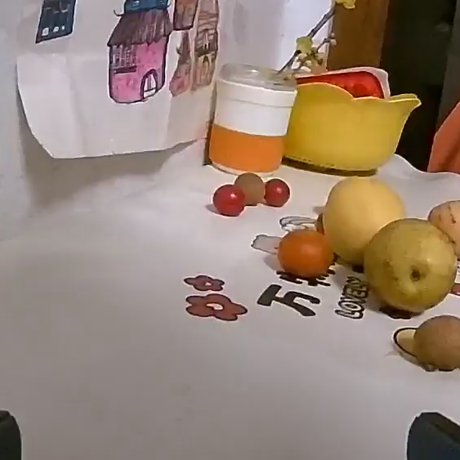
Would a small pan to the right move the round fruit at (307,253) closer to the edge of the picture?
no
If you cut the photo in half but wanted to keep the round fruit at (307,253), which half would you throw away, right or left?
left
